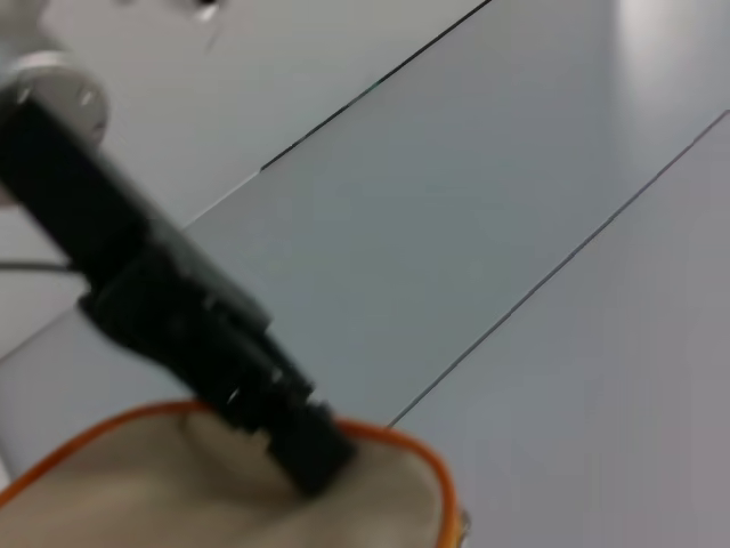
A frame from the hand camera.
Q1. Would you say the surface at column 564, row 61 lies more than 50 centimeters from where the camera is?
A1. yes

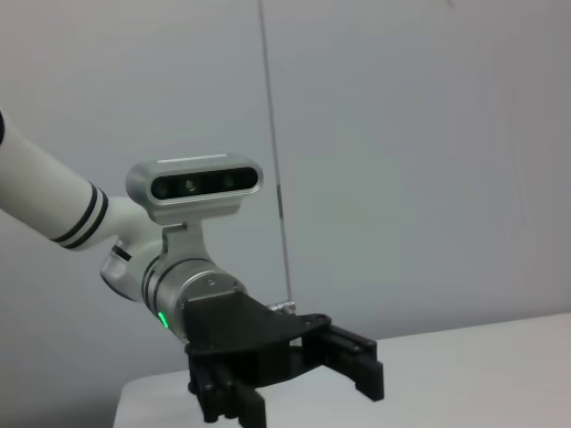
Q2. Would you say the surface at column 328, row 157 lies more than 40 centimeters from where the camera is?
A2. yes

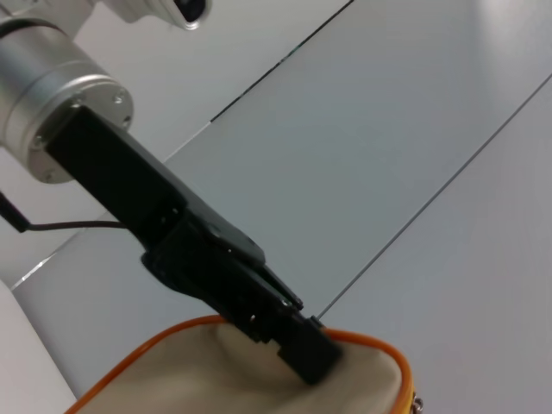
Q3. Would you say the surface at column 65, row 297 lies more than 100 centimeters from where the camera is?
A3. no

